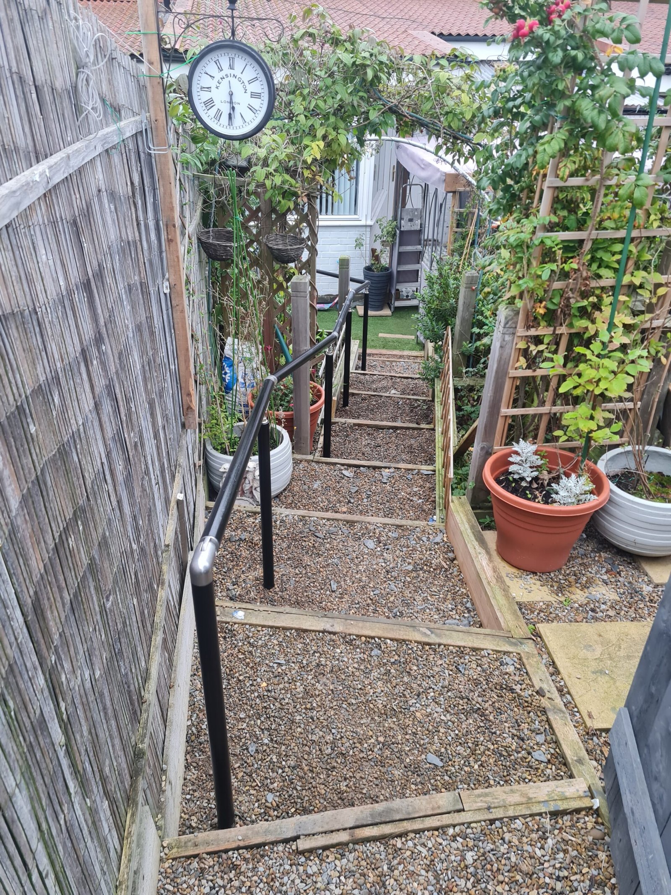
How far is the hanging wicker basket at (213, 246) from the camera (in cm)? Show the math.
Endpoints: (197, 239), (233, 239)
Actual size ~ 23.3 cm
Size in pixels = 233 - 197 = 36 px
Focal length ~ 600 px
Distance = focal length * actual size / size in pixels = 600 * 23.3 / 36 = 388.3 cm
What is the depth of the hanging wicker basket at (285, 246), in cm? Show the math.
Endpoints: (264, 243), (306, 243)
Actual size ~ 31.2 cm
Size in pixels = 306 - 264 = 42 px
Distance = focal length * actual size / size in pixels = 600 * 31.2 / 42 = 445.7 cm
